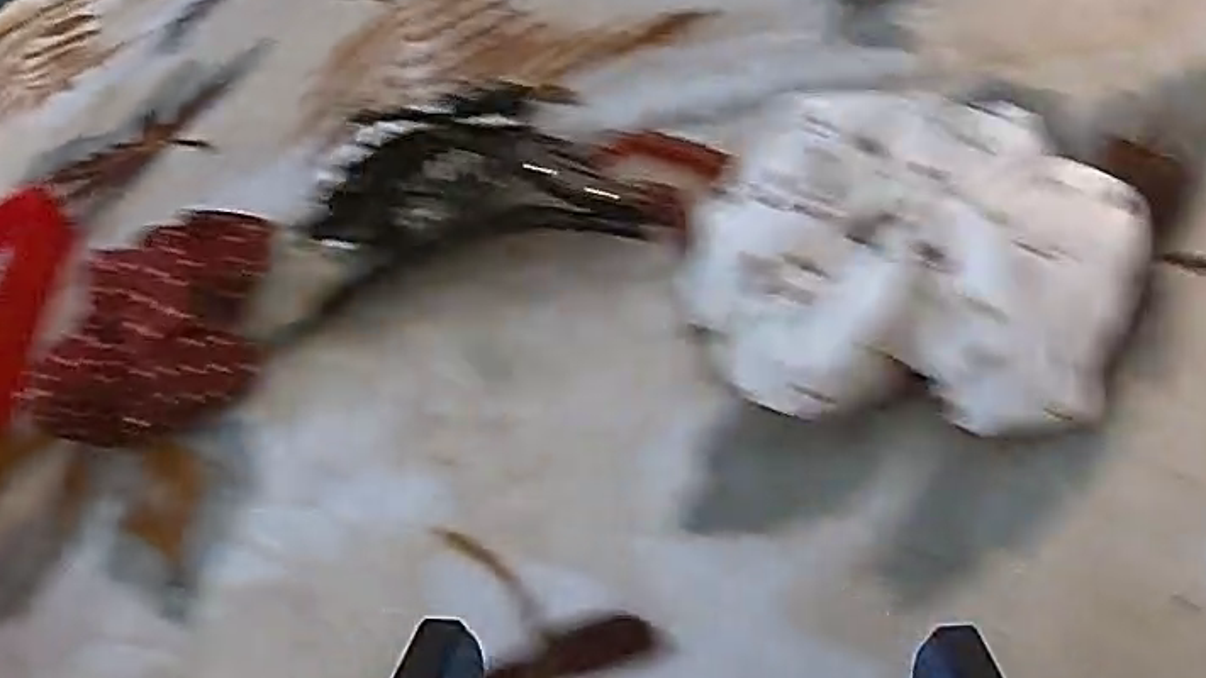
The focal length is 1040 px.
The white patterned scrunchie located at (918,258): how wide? 9.6 centimetres
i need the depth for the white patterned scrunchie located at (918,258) 19.2 centimetres
